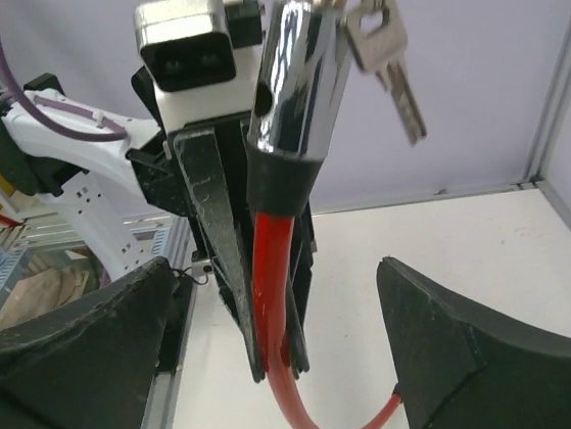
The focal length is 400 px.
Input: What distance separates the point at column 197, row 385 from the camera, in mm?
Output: 624 millimetres
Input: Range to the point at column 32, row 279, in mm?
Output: 1095 millimetres
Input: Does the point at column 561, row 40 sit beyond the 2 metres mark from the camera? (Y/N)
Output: N
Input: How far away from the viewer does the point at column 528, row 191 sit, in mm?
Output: 816 millimetres
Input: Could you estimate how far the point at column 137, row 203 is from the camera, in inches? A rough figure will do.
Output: 37 inches
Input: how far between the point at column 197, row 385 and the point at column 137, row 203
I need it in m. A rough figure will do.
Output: 0.49 metres
